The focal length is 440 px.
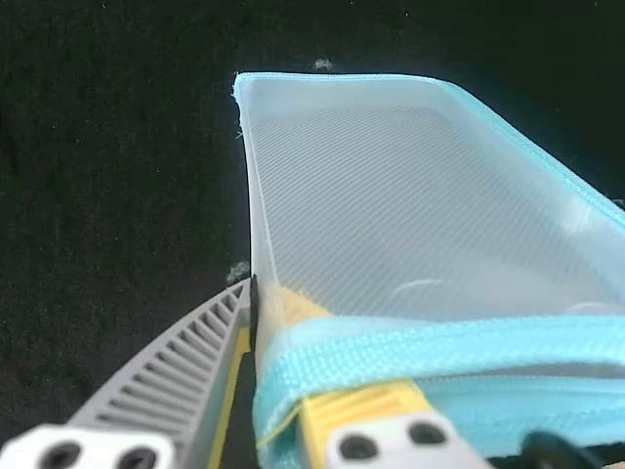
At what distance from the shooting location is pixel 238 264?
0.293 m

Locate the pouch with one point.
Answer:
(410, 204)

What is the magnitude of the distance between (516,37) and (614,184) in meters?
0.118

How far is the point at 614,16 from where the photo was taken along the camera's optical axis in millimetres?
300

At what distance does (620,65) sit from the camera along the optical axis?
296 millimetres

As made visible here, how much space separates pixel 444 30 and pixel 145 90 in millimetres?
210

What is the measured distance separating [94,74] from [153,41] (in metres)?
0.048

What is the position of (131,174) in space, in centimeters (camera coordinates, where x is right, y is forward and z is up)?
(-12.3, 30.2, 4.2)

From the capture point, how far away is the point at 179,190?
300mm

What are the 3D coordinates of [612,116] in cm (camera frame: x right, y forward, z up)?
(20.0, 29.3, 7.9)

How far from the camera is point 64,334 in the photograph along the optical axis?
0.956 feet

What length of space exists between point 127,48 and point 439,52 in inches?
8.55

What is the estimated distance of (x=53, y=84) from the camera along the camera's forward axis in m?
0.310

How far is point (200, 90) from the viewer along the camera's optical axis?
0.306 m

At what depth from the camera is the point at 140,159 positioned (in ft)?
0.993
